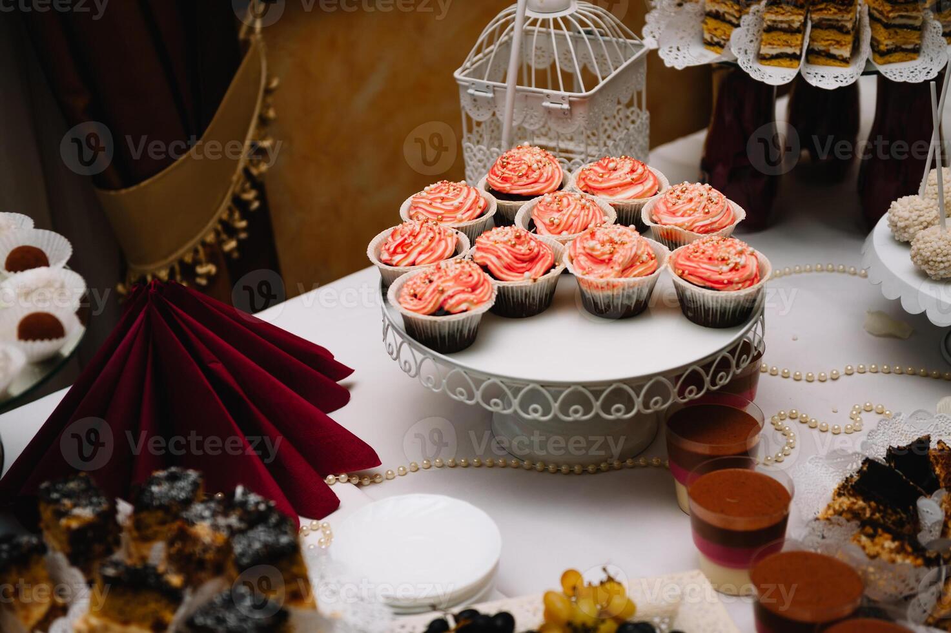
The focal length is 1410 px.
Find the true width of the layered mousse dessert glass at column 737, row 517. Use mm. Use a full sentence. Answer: The width across the layered mousse dessert glass at column 737, row 517 works out to 62 millimeters.
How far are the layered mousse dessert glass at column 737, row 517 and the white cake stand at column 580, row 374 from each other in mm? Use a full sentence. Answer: The straight-line distance between the layered mousse dessert glass at column 737, row 517 and the white cake stand at column 580, row 374 is 143 millimeters.
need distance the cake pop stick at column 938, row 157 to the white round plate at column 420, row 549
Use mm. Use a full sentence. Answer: The distance of the cake pop stick at column 938, row 157 from the white round plate at column 420, row 549 is about 507 millimeters.
